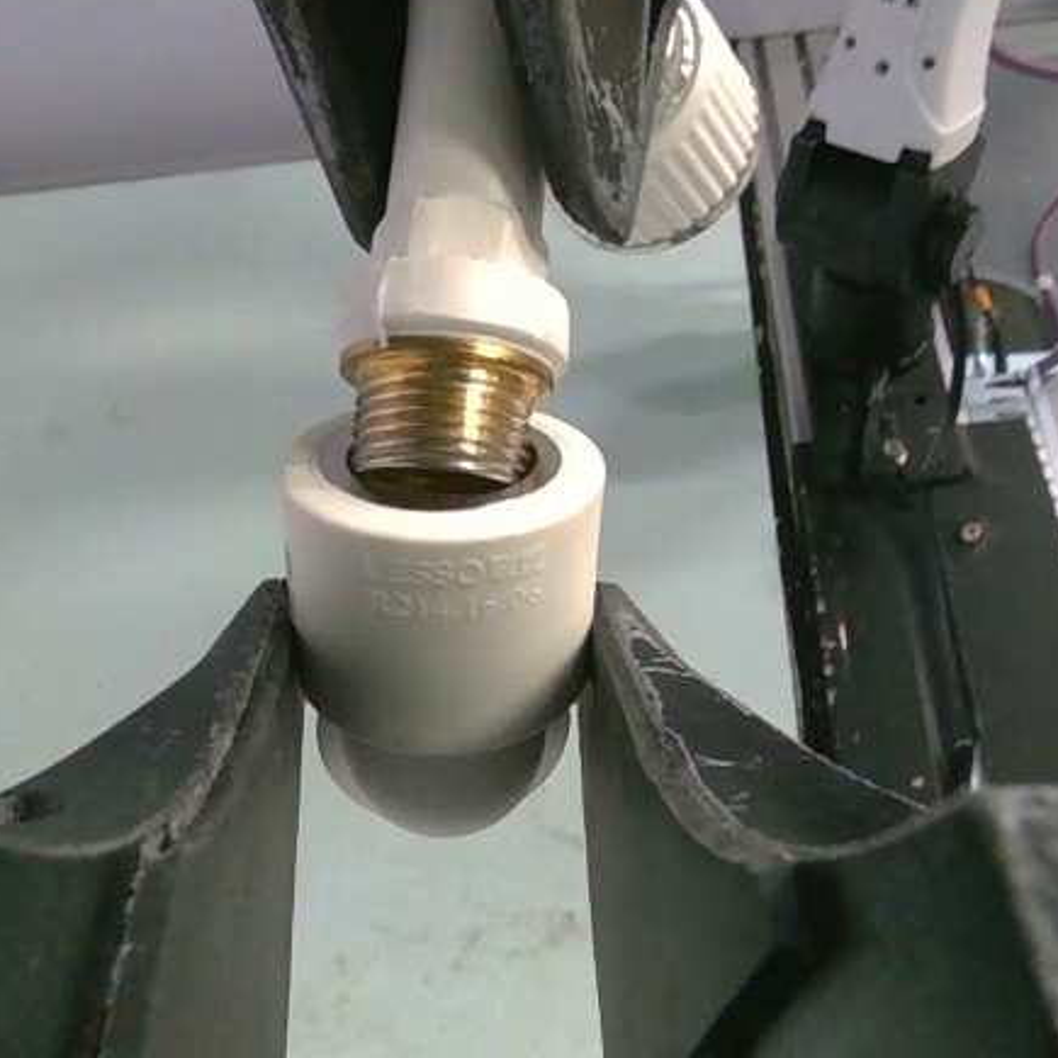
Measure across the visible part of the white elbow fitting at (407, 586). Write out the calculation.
Real size ≈ 3.5 cm
Endpoints: (291, 588), (595, 584)
Apparent size = √((595 - 291)² + (588 - 584)²) = 304 px
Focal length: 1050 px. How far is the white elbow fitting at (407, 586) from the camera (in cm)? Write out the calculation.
Distance from the camera = focal length × real size / apparent size = 1050 × 3.5 / 304 = 12.1 cm
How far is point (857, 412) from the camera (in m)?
0.542
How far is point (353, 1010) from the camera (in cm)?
43.0
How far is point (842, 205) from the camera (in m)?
0.473
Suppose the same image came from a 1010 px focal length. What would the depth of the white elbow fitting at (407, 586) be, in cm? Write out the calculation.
Distance from the camera = focal length × real size / apparent size = 1010 × 3.5 / 304 = 11.6 cm
